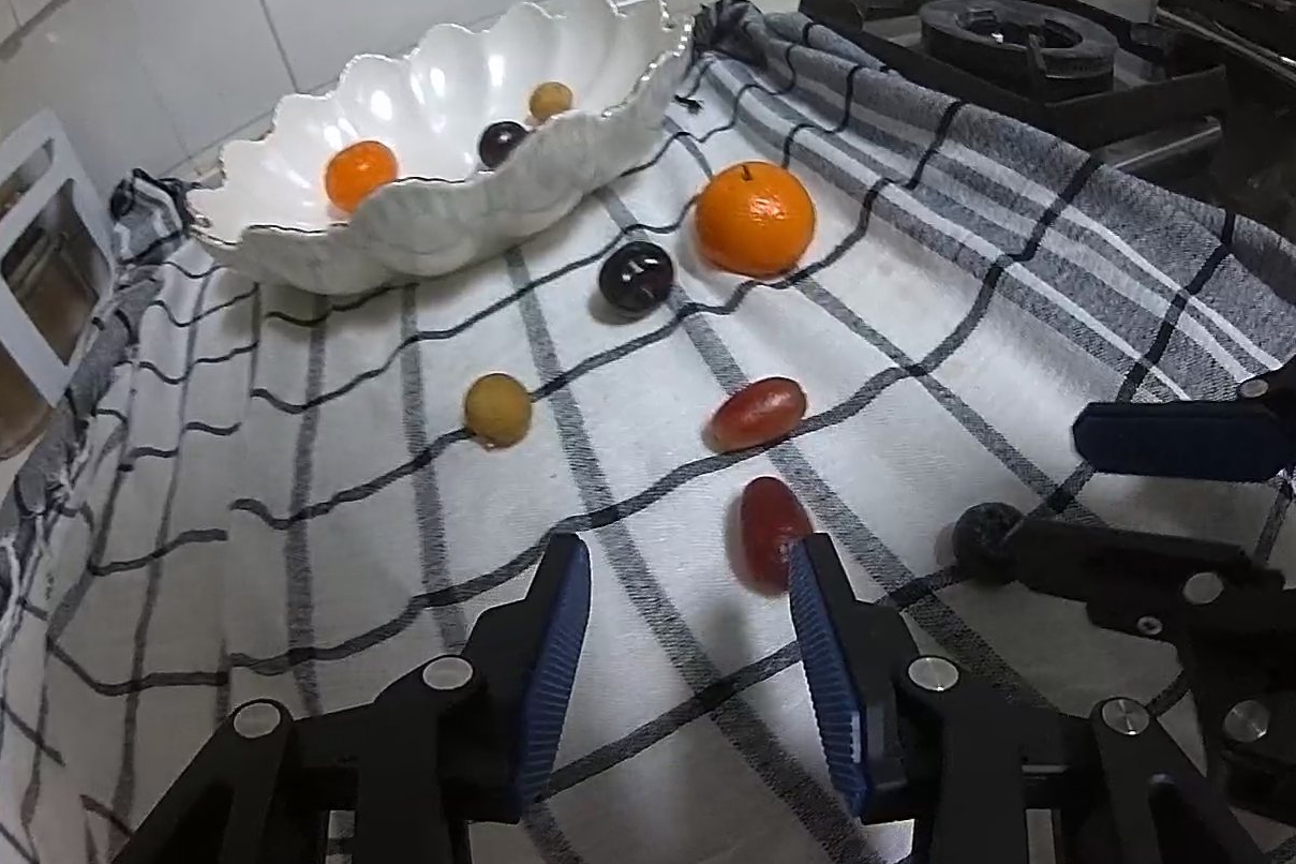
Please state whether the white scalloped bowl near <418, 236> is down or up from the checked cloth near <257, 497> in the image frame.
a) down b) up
b) up
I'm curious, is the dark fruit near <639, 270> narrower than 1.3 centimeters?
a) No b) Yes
a) No
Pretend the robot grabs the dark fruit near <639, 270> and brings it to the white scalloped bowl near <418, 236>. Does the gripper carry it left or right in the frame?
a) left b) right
a) left
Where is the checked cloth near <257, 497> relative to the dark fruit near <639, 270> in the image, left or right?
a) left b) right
a) left
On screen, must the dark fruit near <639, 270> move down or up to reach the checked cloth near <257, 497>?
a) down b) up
a) down
